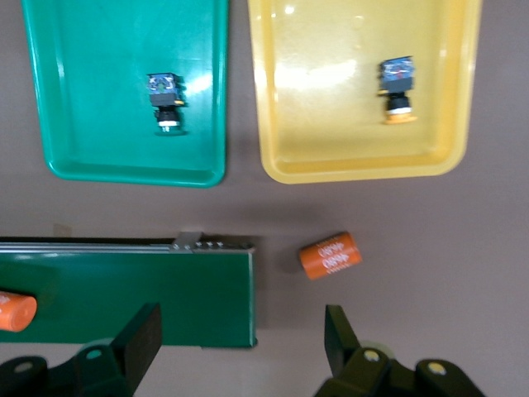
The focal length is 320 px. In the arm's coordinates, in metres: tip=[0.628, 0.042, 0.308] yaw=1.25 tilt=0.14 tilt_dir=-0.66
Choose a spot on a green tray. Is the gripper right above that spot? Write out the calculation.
Green tray: at (94, 49)
Where the gripper would land: (267, 187)
Offset right in the picture ≈ -0.228 m
Offset up in the picture ≈ 0.190 m
Picture right, in the arm's axes = (cos(yaw), sin(yaw)) = (cos(1.25), sin(1.25)) = (0.315, 0.949)
Picture up, in the arm's axes = (-sin(yaw), cos(yaw)) = (-0.949, 0.315)
Move = offset right × picture right + offset up × picture up = -0.228 × (0.315, 0.949) + 0.190 × (-0.949, 0.315) = (-0.252, -0.157) m
Goal = tip + move = (0.628, 0.042) + (-0.252, -0.157) = (0.376, -0.115) m
Distance to move = √((-0.252)² + (-0.157)²) = 0.297 m
Lined up (within 0.02 m)? 0.297 ≥ 0.02, so no
